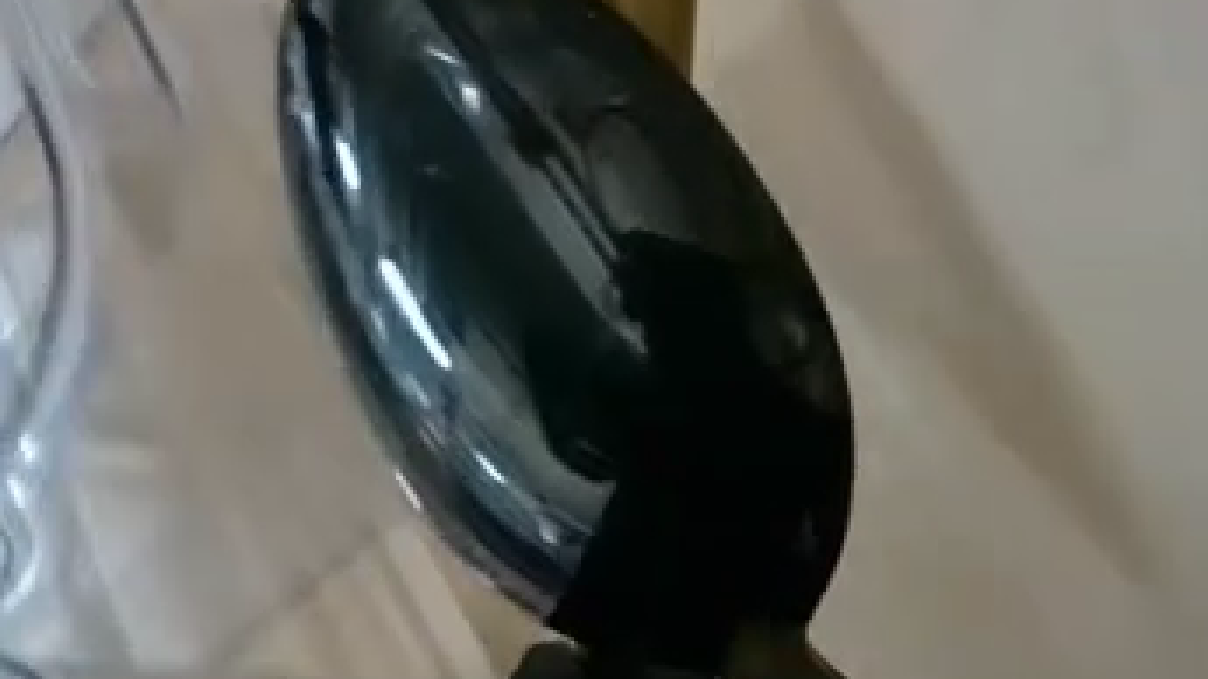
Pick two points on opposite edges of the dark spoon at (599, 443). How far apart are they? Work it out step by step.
Real size ~ 3.8 cm
Edges: (432, 513), (836, 345)
Apparent size = sqrt((836 - 432)**2 + (513 - 345)**2) = 438 px
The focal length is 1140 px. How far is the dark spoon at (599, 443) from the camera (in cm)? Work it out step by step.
Depth = focal length * real size / apparent size = 1140 * 3.8 / 438 = 9.9 cm
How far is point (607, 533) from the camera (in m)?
0.096
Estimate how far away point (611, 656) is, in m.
0.101
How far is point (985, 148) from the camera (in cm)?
18.7
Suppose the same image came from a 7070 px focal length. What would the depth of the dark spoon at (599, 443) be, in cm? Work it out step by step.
Depth = focal length * real size / apparent size = 7070 * 3.8 / 438 = 61.3 cm
